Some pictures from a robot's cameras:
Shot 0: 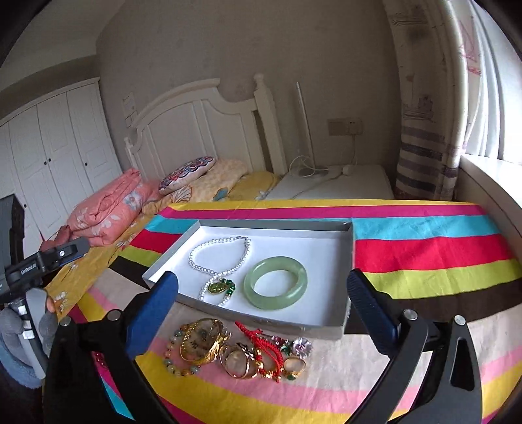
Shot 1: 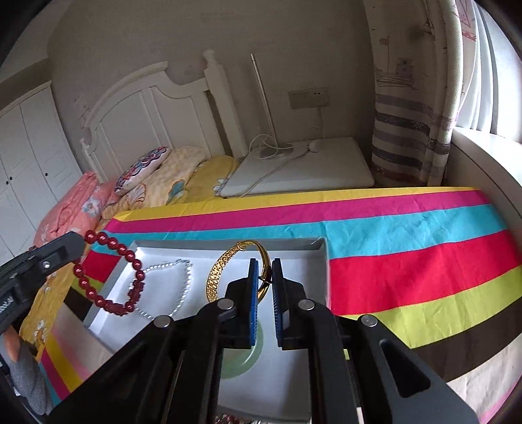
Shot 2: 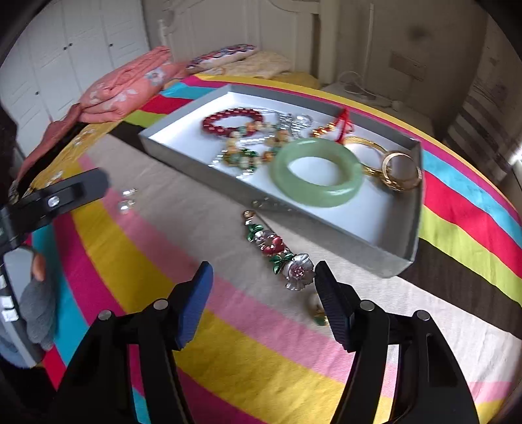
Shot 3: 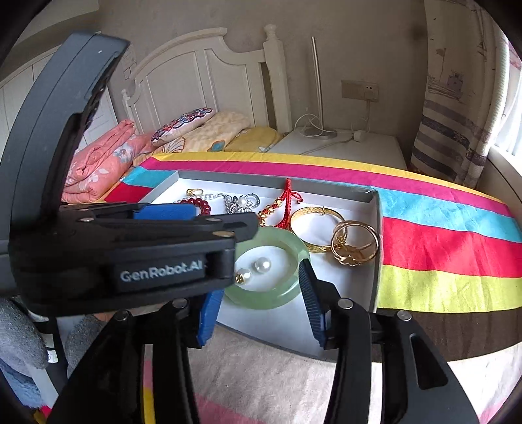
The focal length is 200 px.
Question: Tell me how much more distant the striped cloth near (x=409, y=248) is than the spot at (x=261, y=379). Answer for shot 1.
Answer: approx. 5.9 centimetres

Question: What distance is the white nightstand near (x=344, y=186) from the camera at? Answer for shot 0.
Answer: approx. 77.2 centimetres

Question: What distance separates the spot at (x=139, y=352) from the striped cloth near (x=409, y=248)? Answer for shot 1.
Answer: approx. 25.3 centimetres

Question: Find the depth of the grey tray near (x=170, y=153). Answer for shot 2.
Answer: approx. 18.1 centimetres

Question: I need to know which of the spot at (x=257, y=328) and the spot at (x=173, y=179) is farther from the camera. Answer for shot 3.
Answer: the spot at (x=173, y=179)

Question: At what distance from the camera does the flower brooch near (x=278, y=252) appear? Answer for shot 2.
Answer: approx. 13.3 centimetres

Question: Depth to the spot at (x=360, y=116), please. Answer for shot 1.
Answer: approx. 77.1 centimetres

